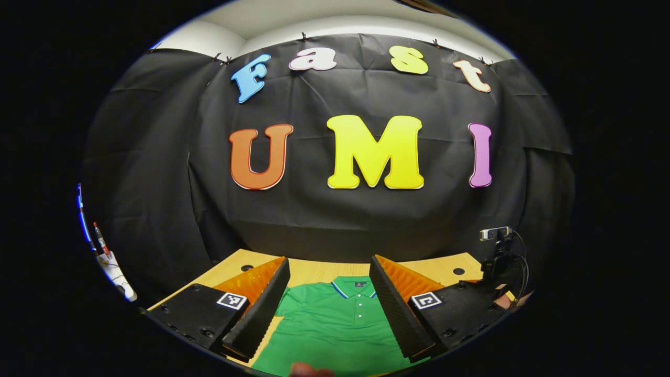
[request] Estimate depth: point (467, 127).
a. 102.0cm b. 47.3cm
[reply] b. 47.3cm
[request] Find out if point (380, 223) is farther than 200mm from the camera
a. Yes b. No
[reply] a. Yes
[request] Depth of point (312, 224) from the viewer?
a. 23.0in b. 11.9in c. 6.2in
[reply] a. 23.0in
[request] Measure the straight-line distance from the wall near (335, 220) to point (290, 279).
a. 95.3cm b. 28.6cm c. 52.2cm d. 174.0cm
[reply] b. 28.6cm
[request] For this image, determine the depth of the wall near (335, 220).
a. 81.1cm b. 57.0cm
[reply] b. 57.0cm
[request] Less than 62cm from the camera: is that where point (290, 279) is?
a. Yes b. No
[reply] a. Yes
